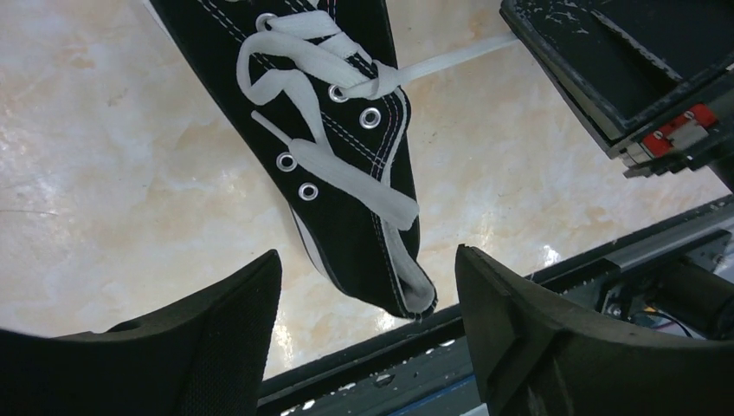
Q1. my fingertips and the shoe at (292, 58), less than 200mm apart? (yes/no)
A1. Yes

